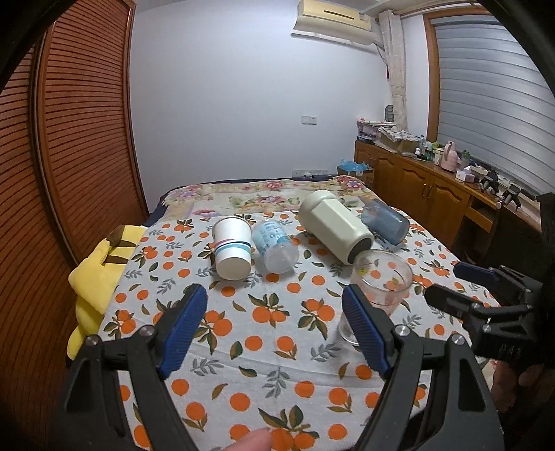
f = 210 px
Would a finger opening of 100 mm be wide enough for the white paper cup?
Yes
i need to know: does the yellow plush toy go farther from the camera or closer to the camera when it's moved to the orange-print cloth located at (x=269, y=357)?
Closer
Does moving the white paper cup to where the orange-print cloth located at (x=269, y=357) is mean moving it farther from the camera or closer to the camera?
Closer
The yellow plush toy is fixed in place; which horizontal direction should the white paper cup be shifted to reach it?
Left
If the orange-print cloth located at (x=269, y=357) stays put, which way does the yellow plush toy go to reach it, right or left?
Right
